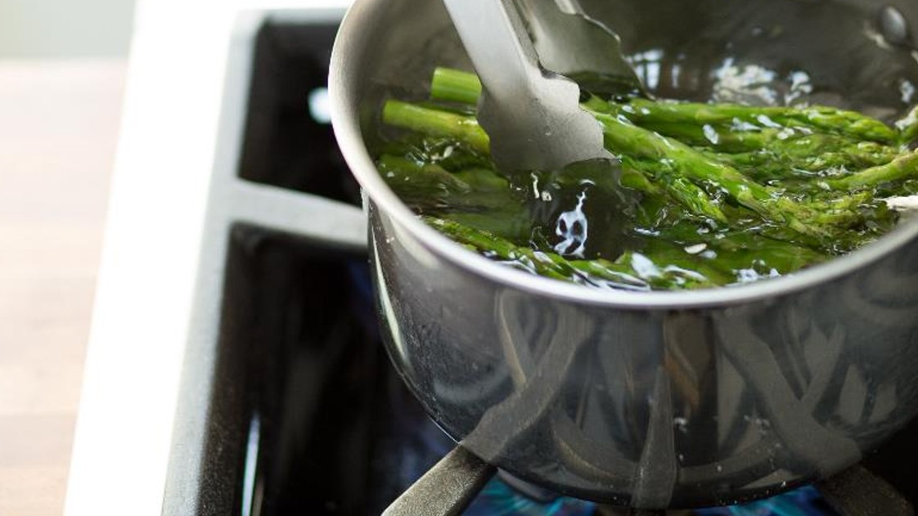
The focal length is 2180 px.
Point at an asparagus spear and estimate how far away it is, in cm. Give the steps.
Location: (695, 113)
Endpoints: (432, 85), (895, 130)
Span in pixels = √((895 − 432)² + (130 − 85)²) = 465 px
Actual span ≈ 13.4 cm
Distance = focal length × actual span / span in pixels = 2180 × 13.4 / 465 = 62.8 cm
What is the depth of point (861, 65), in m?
0.66
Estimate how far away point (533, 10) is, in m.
0.62
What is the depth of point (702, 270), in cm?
57.0
